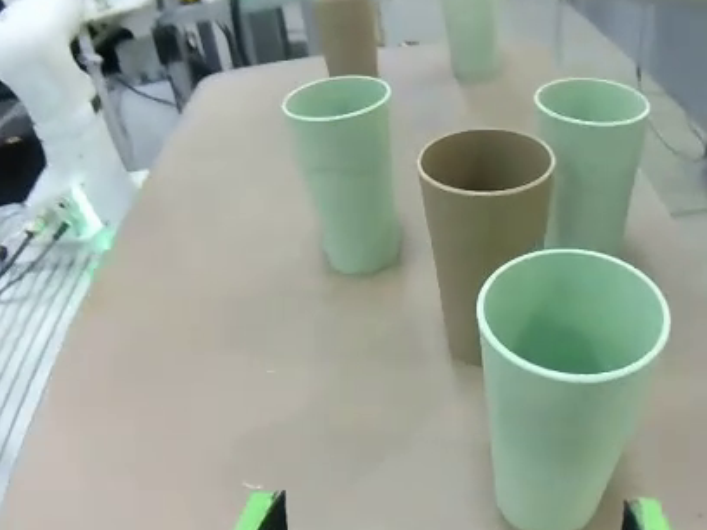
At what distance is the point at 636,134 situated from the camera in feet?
1.341

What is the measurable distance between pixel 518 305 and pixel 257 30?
2.797 meters

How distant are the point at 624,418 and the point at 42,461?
1.413 feet

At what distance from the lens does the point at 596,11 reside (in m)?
4.018

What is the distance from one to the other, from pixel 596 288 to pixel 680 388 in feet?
0.573

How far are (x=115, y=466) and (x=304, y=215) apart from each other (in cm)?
33.0

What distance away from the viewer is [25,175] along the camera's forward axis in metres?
2.195

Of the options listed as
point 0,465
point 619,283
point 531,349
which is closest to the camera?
point 619,283

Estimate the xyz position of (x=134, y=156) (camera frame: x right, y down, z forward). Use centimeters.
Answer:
(-98.0, -49.0, 263.4)

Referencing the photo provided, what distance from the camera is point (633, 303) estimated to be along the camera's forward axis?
0.920 feet

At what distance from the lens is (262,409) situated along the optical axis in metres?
0.455

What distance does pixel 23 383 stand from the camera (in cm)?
73.5

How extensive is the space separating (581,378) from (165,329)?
16.20 inches

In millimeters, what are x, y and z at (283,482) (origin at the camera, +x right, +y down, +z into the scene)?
(-49, 146, 399)

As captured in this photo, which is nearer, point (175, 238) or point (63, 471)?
point (63, 471)

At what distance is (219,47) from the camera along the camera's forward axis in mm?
2733

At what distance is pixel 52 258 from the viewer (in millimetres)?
954

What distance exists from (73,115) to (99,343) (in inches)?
19.03

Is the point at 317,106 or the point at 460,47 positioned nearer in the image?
the point at 317,106

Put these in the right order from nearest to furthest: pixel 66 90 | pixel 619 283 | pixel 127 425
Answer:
pixel 619 283, pixel 127 425, pixel 66 90

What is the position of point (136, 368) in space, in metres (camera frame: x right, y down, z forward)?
(-0.190, 0.086, 0.513)

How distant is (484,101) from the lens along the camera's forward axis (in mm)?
828

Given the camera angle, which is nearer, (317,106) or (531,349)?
(531,349)
